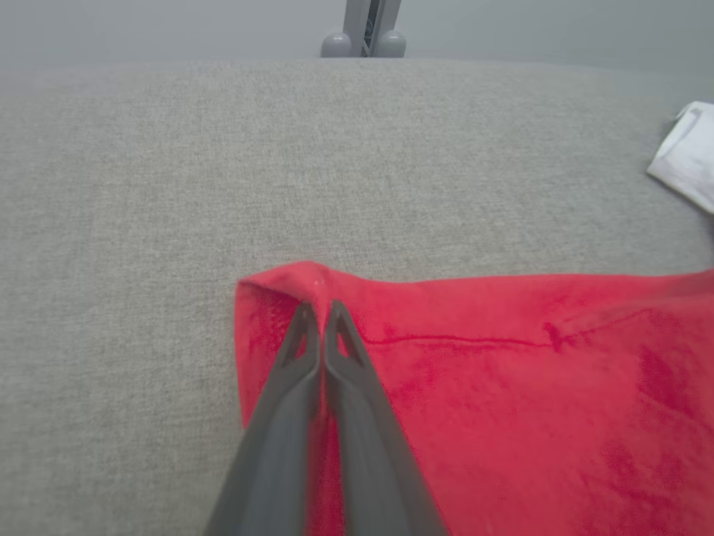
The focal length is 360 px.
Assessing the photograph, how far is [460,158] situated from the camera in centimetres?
19.2

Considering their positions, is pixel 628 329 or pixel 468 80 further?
pixel 468 80

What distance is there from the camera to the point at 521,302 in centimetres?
13.8

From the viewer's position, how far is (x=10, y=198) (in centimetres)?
13.6

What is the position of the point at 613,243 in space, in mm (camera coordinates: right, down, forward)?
(119, -11, 176)

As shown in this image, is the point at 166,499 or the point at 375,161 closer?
the point at 166,499

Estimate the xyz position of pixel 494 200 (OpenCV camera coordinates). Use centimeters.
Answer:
(6.5, -3.2, 17.8)

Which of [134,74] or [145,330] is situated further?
[134,74]

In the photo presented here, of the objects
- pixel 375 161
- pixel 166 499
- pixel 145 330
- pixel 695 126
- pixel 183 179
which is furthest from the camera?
pixel 695 126

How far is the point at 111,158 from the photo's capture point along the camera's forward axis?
156 mm

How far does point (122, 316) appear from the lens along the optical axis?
11.7cm

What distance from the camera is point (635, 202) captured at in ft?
0.645

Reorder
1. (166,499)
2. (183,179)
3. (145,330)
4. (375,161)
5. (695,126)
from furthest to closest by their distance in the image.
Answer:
(695,126), (375,161), (183,179), (145,330), (166,499)

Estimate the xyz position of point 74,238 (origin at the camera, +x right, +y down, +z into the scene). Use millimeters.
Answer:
(-108, -12, 130)

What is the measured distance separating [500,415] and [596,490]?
32 millimetres

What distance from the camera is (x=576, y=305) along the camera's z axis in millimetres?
141

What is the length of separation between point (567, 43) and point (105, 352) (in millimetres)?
693

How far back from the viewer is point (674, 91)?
0.289m

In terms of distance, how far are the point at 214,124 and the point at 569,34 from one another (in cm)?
58.6

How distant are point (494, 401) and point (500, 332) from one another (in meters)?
0.025

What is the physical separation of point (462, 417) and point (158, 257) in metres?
0.120

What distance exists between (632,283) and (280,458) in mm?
153

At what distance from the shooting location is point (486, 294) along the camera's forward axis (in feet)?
0.451
